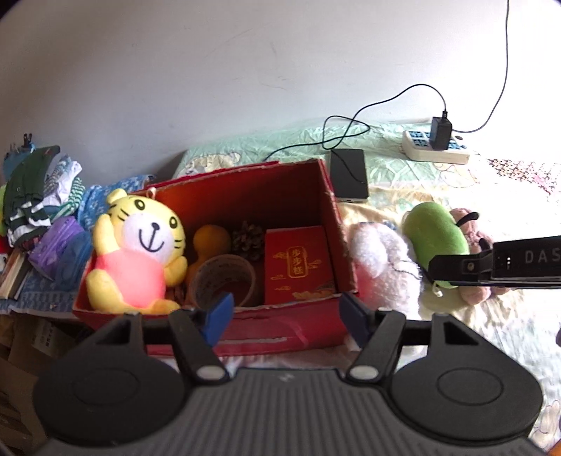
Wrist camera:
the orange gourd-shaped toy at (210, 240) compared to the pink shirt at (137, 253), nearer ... the pink shirt
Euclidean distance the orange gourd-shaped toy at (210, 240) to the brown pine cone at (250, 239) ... 5.6 cm
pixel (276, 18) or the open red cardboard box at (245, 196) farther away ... pixel (276, 18)
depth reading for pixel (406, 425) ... 4.0 cm
